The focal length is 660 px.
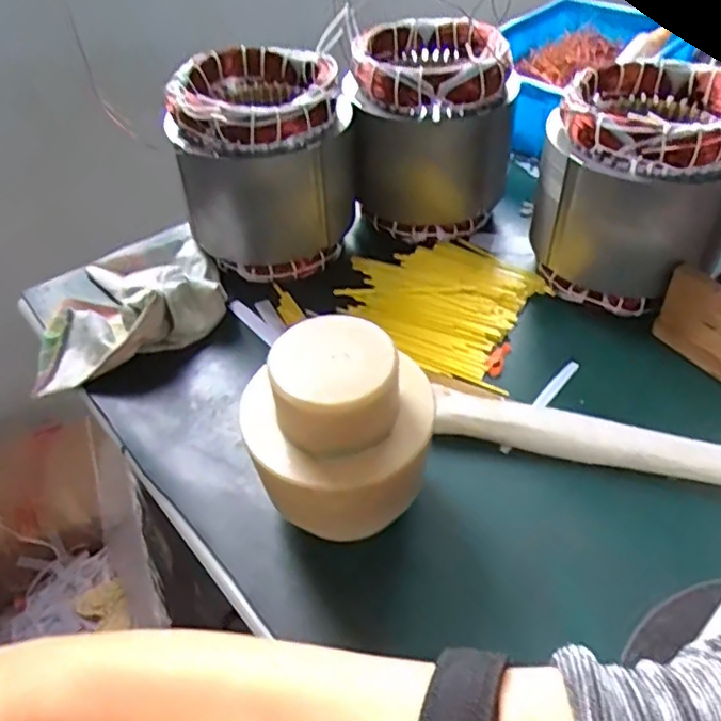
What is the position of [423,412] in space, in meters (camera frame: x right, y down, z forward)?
(0.036, 0.029, 0.377)

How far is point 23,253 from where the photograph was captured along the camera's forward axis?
84.7cm

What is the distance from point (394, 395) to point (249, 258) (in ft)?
0.97

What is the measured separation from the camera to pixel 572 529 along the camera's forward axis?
45.3 centimetres

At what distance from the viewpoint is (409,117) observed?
576 mm

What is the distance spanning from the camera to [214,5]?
1.02 metres

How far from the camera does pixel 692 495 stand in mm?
436

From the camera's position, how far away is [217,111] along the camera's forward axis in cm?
51.1

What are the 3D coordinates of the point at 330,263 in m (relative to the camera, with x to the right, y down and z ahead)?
(-0.029, -0.091, 0.627)

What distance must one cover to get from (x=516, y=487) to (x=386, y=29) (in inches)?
17.15

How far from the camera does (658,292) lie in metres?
0.54

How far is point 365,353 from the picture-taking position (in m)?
0.36

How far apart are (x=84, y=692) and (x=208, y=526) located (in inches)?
8.76

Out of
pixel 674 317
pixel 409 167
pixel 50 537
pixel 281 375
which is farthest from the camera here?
pixel 50 537

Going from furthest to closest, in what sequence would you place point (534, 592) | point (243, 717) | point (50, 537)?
point (50, 537)
point (534, 592)
point (243, 717)

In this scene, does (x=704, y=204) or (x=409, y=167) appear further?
(x=409, y=167)

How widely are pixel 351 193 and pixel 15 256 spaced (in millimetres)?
489

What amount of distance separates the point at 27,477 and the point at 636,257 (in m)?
0.85

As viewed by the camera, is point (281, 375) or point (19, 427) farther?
point (19, 427)

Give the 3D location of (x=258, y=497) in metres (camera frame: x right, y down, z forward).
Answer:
(-0.070, 0.094, 0.453)

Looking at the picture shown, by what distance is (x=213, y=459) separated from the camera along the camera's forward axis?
0.47 metres

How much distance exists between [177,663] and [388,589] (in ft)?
0.77

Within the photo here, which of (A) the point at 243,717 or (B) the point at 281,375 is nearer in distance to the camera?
(A) the point at 243,717
